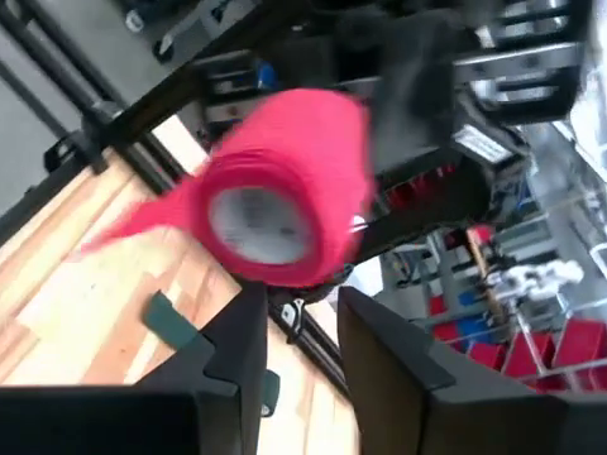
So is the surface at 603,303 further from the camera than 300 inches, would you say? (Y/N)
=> N
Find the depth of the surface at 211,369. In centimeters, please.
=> Somewhere near 6.0 centimeters.
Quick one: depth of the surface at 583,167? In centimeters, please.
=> It's roughly 455.8 centimeters from the lens.
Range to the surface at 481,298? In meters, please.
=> Close to 3.418 meters.
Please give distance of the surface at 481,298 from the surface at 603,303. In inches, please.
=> Best guess: 30.4 inches.
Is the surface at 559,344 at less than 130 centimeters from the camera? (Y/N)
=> N
